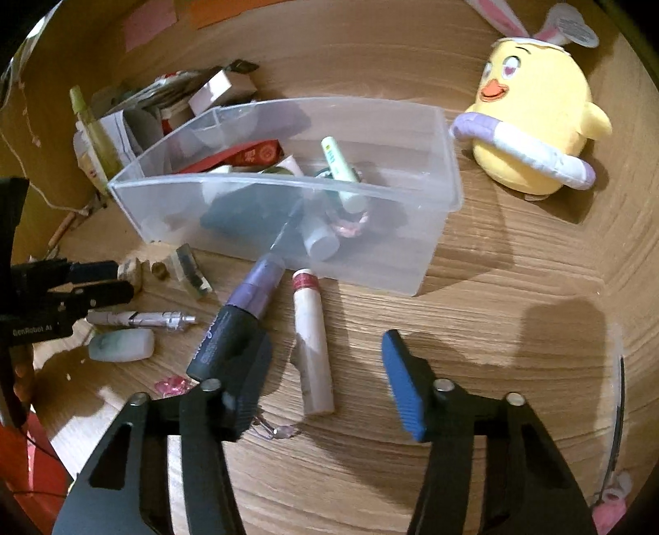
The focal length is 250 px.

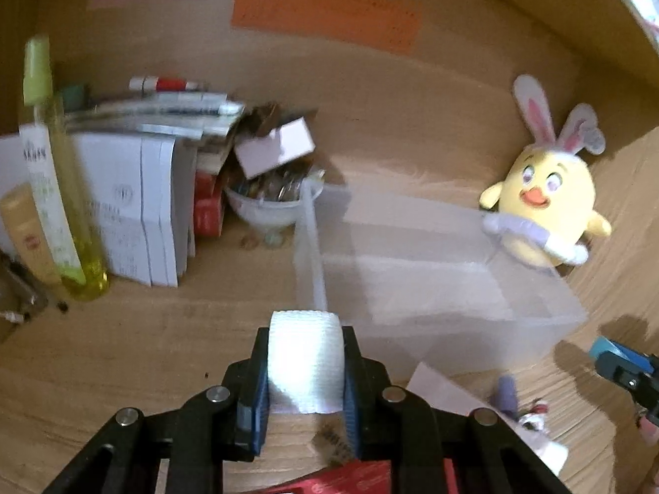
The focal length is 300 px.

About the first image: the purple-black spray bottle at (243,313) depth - 13 centimetres.
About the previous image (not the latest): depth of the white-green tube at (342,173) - 17 centimetres.
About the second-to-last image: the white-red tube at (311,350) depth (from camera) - 12 centimetres.
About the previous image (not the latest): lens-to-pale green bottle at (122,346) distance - 13 centimetres.
